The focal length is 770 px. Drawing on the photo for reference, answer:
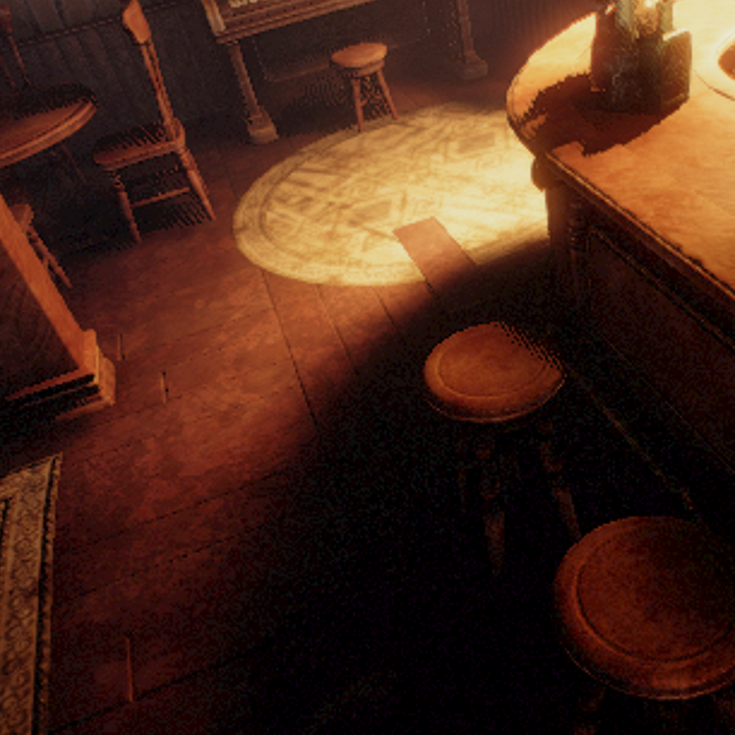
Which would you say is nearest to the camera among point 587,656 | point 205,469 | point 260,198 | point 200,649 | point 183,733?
point 587,656

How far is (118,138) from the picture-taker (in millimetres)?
4980

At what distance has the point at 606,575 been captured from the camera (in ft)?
4.79

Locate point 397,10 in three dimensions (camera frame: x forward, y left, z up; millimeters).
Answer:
(6167, -270, 2741)

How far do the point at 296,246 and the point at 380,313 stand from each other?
37.2 inches

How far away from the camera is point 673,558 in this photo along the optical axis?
4.75 ft

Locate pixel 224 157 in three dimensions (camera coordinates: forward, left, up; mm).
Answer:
(5881, 1005, 1510)

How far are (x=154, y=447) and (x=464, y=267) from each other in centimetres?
168

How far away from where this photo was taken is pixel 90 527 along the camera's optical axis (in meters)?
3.02

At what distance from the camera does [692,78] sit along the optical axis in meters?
2.60

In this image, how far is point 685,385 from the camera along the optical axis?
2118 mm

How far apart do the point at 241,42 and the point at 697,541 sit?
560 cm

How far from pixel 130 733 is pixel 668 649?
5.42ft

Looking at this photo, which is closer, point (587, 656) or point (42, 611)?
point (587, 656)

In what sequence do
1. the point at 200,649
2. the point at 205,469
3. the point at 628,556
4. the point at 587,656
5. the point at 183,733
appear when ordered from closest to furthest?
1. the point at 587,656
2. the point at 628,556
3. the point at 183,733
4. the point at 200,649
5. the point at 205,469

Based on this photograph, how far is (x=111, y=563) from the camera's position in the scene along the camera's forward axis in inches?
112

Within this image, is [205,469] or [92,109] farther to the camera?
[92,109]

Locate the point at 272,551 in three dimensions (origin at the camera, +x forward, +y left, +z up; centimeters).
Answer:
(269, 32, -65)

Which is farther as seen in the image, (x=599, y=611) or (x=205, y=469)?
(x=205, y=469)

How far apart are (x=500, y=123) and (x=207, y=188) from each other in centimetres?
203

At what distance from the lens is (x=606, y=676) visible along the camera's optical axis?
1.31 metres

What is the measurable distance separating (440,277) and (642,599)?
8.45ft

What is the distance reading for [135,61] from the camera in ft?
21.1
